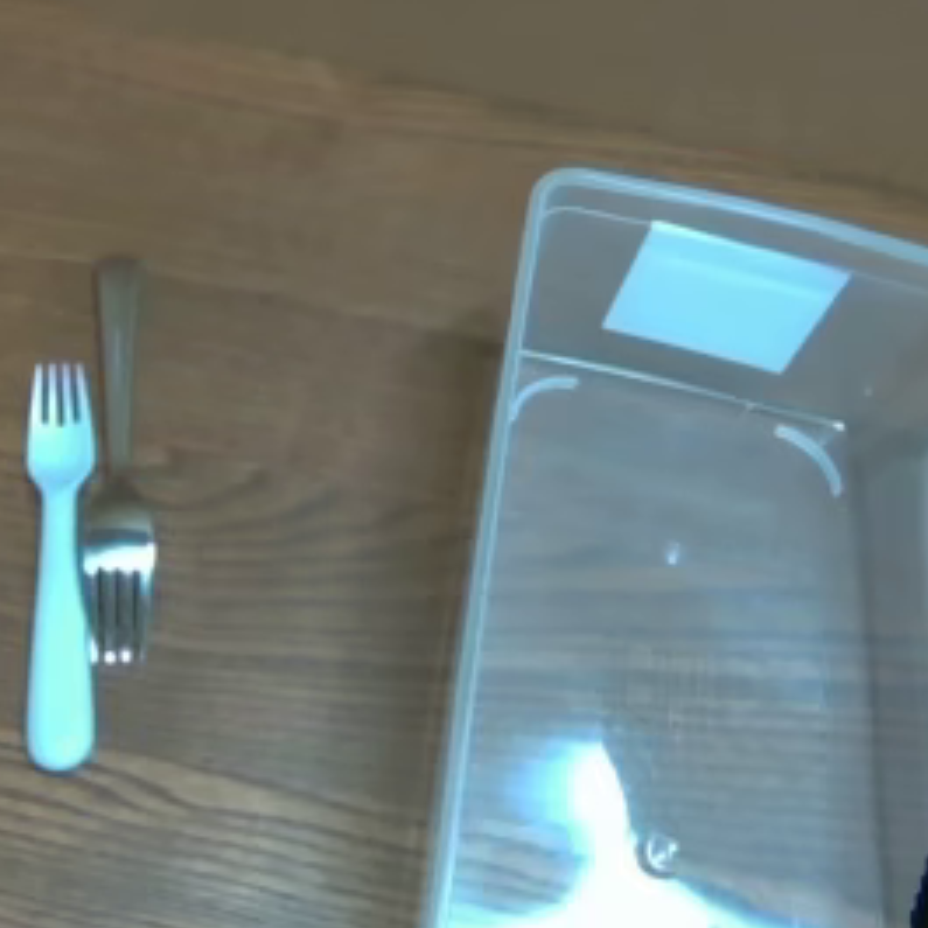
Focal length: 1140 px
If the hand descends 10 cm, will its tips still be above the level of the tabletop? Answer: Yes.
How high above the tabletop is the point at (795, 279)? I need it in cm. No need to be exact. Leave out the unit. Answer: 8
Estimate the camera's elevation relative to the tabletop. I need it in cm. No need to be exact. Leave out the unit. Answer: 39
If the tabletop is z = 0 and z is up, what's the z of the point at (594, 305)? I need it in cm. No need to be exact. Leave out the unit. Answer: 4
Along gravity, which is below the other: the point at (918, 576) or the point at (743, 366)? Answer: point at (918, 576)
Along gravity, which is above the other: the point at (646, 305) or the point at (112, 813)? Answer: point at (646, 305)
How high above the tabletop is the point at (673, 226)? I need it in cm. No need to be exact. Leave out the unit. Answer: 9
